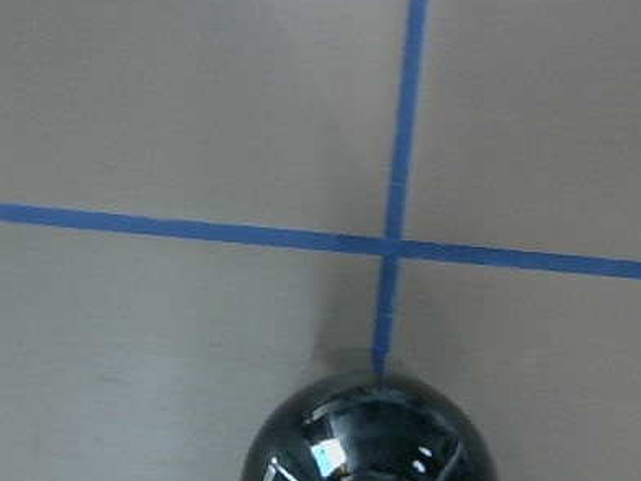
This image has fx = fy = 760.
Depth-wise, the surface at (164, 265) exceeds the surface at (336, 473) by 22.7 centimeters.
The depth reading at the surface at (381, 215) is 41.9 centimeters.
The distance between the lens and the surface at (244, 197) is 41.8 centimeters.
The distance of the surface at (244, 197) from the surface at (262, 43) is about 8.5 centimeters.
